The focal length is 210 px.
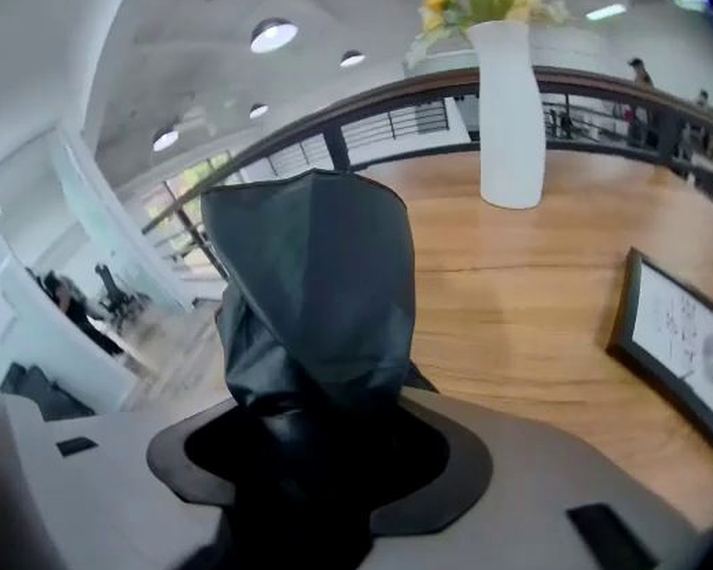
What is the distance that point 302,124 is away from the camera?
628mm

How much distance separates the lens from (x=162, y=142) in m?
2.280

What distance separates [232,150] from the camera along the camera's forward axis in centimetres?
490.3

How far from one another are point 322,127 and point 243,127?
609.4cm

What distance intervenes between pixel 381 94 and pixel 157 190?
6.095 m

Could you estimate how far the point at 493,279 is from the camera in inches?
8.06

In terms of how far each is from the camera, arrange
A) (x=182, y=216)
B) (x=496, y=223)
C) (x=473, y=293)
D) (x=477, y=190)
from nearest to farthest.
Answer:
(x=473, y=293) → (x=496, y=223) → (x=477, y=190) → (x=182, y=216)

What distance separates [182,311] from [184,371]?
3.238 feet

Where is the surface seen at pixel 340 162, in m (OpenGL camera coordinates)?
(-0.053, 0.463, -0.714)

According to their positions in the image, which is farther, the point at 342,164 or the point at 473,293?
the point at 342,164

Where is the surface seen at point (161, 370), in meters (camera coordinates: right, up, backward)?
(-1.736, -0.801, -1.318)

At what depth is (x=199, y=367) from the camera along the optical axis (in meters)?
1.227

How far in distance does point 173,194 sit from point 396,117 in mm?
6451

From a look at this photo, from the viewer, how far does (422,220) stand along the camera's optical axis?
309 mm

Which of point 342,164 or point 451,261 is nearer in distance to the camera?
point 451,261

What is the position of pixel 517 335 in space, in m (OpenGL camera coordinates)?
(0.140, -0.044, -0.158)

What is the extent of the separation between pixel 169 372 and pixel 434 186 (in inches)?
85.20

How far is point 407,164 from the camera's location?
527 mm

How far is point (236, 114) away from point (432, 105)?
16.847 feet

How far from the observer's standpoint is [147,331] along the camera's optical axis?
1834 mm

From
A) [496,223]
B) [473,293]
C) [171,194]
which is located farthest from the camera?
[171,194]

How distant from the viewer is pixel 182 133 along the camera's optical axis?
9.114ft

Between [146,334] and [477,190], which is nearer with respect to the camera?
[477,190]
